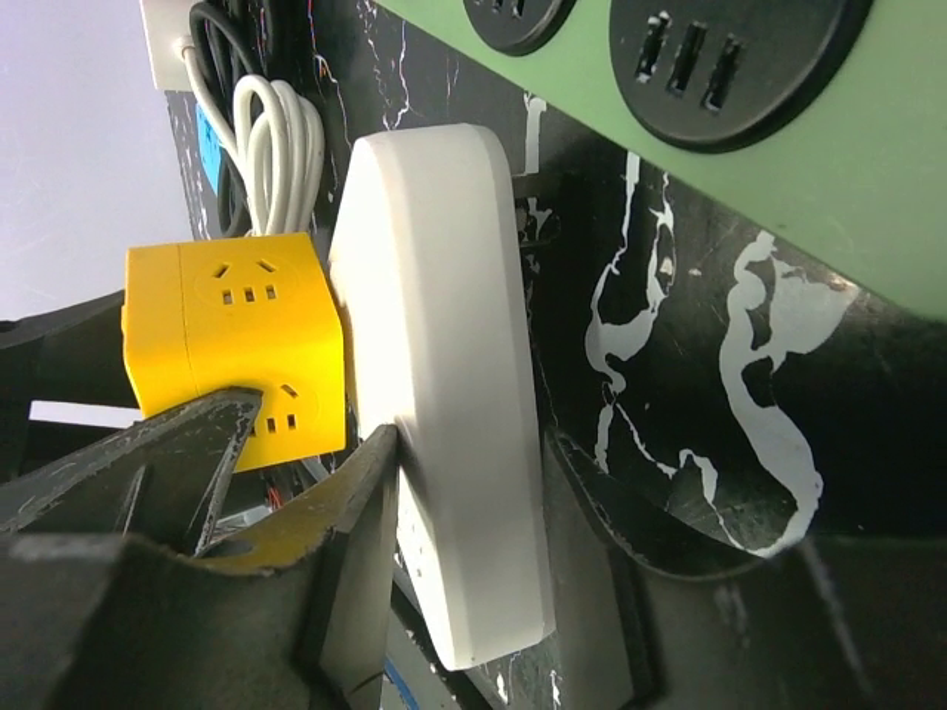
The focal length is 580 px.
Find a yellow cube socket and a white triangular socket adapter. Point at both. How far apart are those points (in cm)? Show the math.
Yellow cube socket: pixel (222, 311), depth ≈ 16.9 cm
White triangular socket adapter: pixel (425, 274), depth ≈ 11.9 cm
Gap in the image plane ≈ 6.4 cm
Depth gap = 16.9 − 11.9 = 5.0 cm
Straight-line distance = √(gap in the image plane² + depth gap²) = √(6.4² + 5.0²) = 8.1 cm
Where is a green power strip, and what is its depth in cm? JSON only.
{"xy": [847, 184], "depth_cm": 6.6}
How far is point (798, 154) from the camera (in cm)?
6.9
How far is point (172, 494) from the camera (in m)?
0.176
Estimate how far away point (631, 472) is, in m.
0.150
